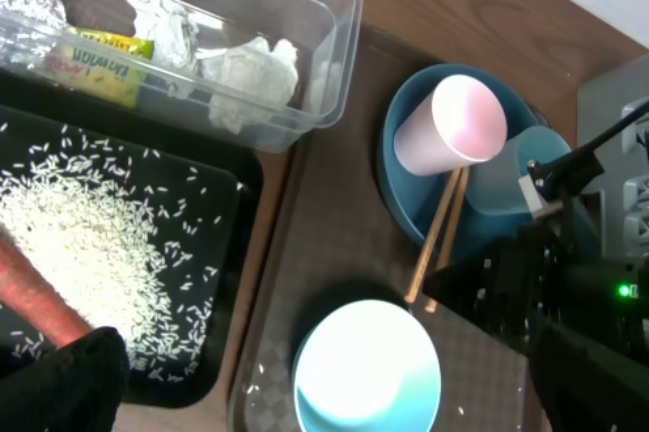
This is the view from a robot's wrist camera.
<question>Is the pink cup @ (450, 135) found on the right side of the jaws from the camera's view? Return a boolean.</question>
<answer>true</answer>
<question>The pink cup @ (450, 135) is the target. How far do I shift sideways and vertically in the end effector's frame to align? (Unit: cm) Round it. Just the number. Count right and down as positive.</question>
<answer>[10, 4]</answer>
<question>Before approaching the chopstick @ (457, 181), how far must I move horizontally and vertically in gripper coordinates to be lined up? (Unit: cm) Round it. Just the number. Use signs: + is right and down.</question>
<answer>[12, 9]</answer>
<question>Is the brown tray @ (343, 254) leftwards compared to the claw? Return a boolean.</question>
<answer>false</answer>
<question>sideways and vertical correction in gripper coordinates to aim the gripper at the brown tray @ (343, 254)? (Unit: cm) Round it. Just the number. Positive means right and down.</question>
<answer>[2, 14]</answer>
